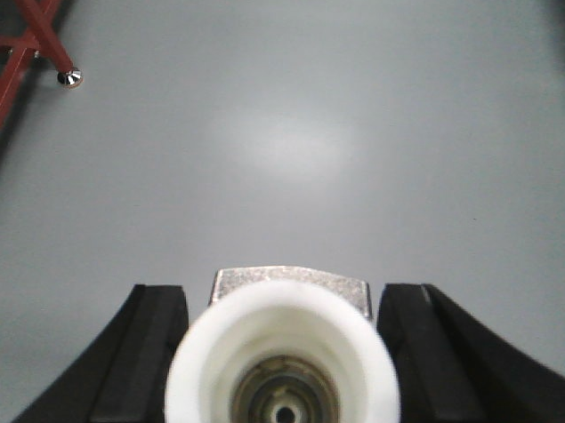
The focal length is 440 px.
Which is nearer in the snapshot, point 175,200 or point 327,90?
point 175,200

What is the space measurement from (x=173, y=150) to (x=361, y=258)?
653 mm

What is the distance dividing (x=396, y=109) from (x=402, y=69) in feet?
0.601

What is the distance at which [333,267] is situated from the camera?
1.217 metres

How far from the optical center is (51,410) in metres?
0.105

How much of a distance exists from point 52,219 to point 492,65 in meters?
1.532

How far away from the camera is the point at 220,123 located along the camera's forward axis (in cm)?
141.0

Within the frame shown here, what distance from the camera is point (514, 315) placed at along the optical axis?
118.6cm

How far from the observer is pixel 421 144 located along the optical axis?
1.409m

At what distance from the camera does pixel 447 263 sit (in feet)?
4.059

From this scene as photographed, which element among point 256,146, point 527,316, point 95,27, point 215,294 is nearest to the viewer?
point 215,294

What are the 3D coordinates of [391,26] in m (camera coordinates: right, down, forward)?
(0.409, -0.696, 1.637)

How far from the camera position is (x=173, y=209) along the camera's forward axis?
126.8 centimetres

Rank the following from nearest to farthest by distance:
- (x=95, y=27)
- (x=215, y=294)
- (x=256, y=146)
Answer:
1. (x=215, y=294)
2. (x=256, y=146)
3. (x=95, y=27)

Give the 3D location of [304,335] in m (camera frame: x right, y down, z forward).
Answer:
(0.009, 0.048, 0.173)

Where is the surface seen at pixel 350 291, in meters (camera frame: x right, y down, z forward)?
(0.030, 0.036, 0.198)

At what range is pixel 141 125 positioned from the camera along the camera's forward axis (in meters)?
1.394

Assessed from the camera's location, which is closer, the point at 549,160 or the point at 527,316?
the point at 527,316

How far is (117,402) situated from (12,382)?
118.8cm

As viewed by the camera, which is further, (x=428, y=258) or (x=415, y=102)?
(x=415, y=102)

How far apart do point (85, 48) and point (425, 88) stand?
1.190 meters

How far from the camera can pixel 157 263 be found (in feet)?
3.939

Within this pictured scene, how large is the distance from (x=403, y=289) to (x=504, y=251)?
4.047ft
